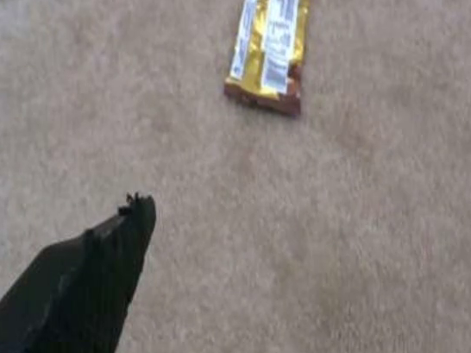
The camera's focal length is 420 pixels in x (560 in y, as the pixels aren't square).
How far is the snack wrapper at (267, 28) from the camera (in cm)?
43.9
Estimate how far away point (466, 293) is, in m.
0.35
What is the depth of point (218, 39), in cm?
44.2
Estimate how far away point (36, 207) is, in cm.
33.0
